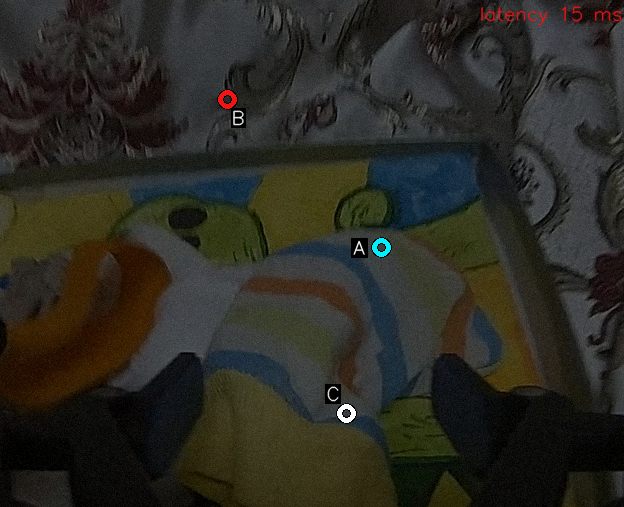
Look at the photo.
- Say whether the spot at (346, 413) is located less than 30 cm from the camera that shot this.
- yes
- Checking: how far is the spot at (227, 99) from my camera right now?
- The depth is 42.6 cm.
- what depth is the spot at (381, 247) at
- That's 24.8 cm.
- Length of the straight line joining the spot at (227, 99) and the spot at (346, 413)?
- Looks like 29.8 cm.
